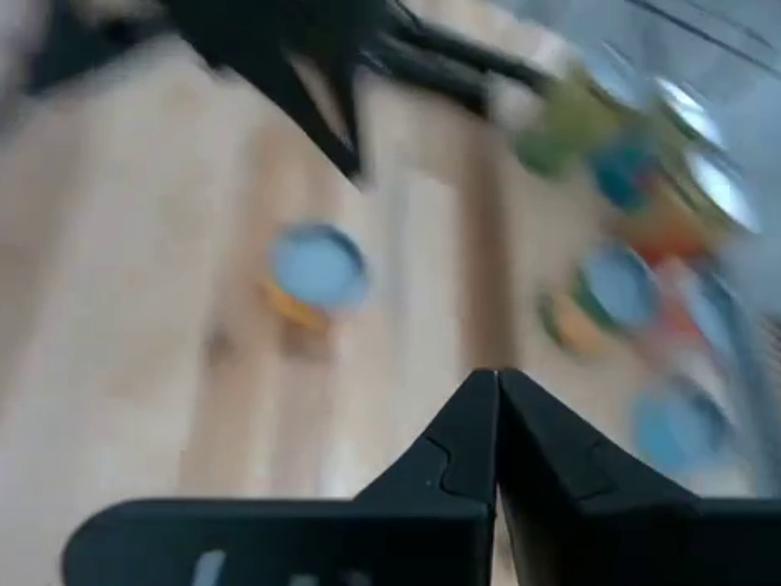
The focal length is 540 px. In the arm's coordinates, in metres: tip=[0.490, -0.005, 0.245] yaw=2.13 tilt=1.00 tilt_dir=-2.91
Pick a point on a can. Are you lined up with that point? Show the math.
Can: at (316, 267)
Where the gripper would land if lowered straight down: (263, 552)
Error right in the image ≈ 0.002 m
Error up in the image ≈ 0.184 m
Image right, in the arm's axes = (cos(yaw), sin(yaw)) = (cos(2.13), sin(2.13)) = (-0.531, 0.848)
Image up, in the arm's axes = (-sin(yaw), cos(yaw)) = (-0.848, -0.531)
Move = error right × image right + error up × image up = 0.002 × (-0.531, 0.848) + 0.184 × (-0.848, -0.531) = (-0.157, -0.096) m
New position = tip + move = (0.490, -0.005) + (-0.157, -0.096) = (0.333, -0.101) m
Distance to move = √((-0.157)² + (-0.096)²) = 0.184 m
Lined up (within 0.02 m)? 0.184 ≥ 0.02, so no
